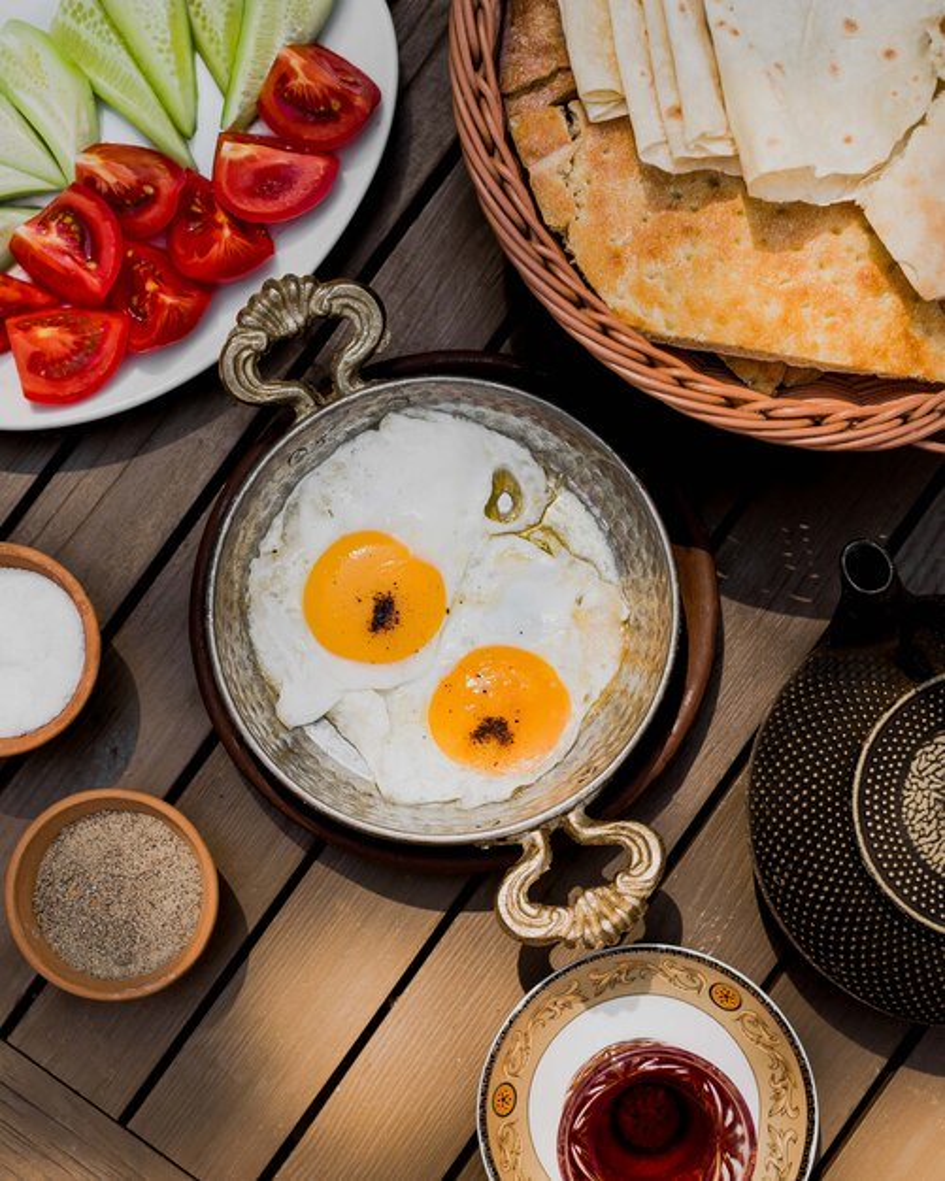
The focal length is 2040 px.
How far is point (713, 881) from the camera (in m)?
0.631
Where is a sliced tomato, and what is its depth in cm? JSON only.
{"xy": [270, 176], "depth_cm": 60.7}
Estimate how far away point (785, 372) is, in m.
0.580
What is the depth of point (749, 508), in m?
0.627
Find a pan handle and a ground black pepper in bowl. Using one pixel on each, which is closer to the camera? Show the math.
Pan handle: at (591, 902), depth ≈ 56.1 cm
Ground black pepper in bowl: at (117, 895), depth ≈ 63.3 cm
Compare the depths: 56.1 < 63.3
Closer: pan handle
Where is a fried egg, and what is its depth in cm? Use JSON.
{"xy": [380, 555], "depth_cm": 60.6}
